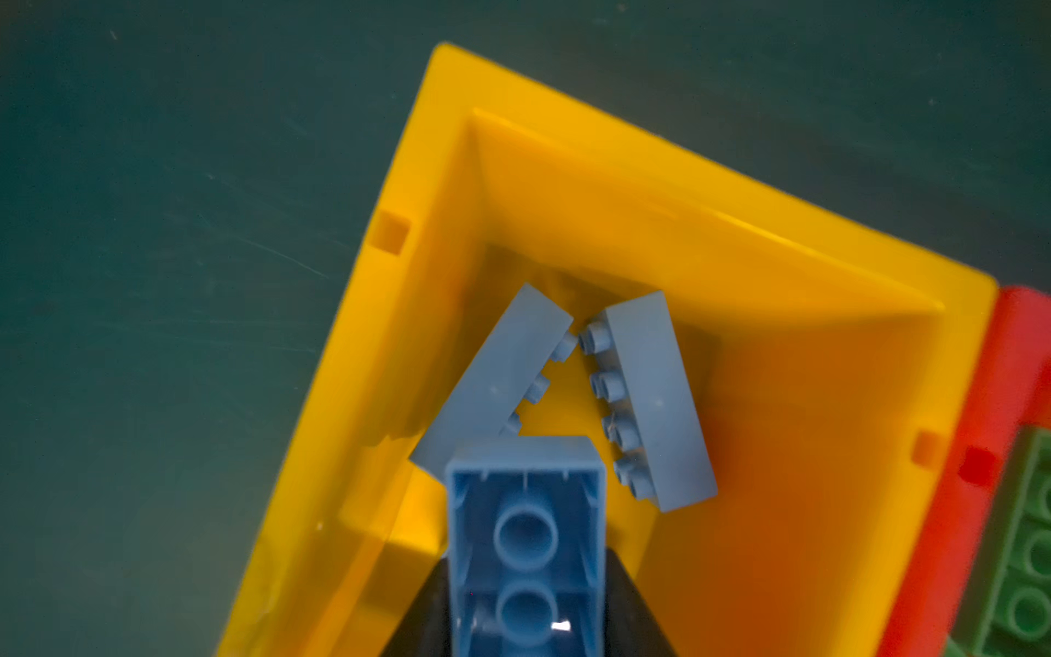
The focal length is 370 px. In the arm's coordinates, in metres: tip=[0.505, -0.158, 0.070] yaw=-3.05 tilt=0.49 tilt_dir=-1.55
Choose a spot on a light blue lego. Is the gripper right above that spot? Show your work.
Light blue lego: at (651, 425)
Going straight down, the gripper lands at: (514, 569)
Gap right in the picture ≈ 0.044 m
Gap up in the picture ≈ 0.031 m
Picture right, in the arm's axes = (cos(yaw), sin(yaw)) = (cos(-3.05), sin(-3.05)) = (-0.996, -0.091)
Picture up, in the arm's axes = (-sin(yaw), cos(yaw)) = (0.091, -0.996)
Move = gap right * picture right + gap up * picture up = 0.044 * (-0.996, -0.091) + 0.031 * (0.091, -0.996) = (-0.041, -0.035) m
New position = tip + move = (0.505, -0.158) + (-0.041, -0.035) = (0.464, -0.193) m
Length of the move = sqrt((-0.041)^2 + (-0.035)^2) = 0.054 m
Lined up (within 0.02 m)? 0.054 >= 0.02, so no
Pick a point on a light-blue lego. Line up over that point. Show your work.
Light-blue lego: at (542, 600)
Going straight down, the gripper lands at: (514, 569)
Gap right in the picture ≈ 0.005 m
Gap up in the picture ≈ 0.005 m, after correcting for the viewing angle (in raw pixels, the point is below the landing spot)
Picture right, in the arm's axes = (cos(yaw), sin(yaw)) = (cos(-3.05), sin(-3.05)) = (-0.996, -0.091)
Picture up, in the arm's axes = (-sin(yaw), cos(yaw)) = (0.091, -0.996)
Move = gap right * picture right + gap up * picture up = 0.005 * (-0.996, -0.091) + 0.005 * (0.091, -0.996) = (-0.005, -0.005) m
New position = tip + move = (0.505, -0.158) + (-0.005, -0.005) = (0.500, -0.163) m
Length of the move = sqrt((-0.005)^2 + (-0.005)^2) = 0.007 m
Already lined up (within 0.02 m)? 0.007 < 0.02, so yes
